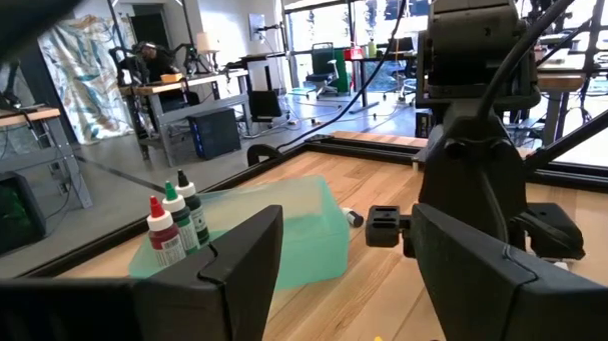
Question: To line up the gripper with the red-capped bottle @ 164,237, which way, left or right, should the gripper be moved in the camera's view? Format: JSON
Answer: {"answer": "left"}

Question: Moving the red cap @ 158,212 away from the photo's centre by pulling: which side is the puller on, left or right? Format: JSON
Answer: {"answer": "left"}

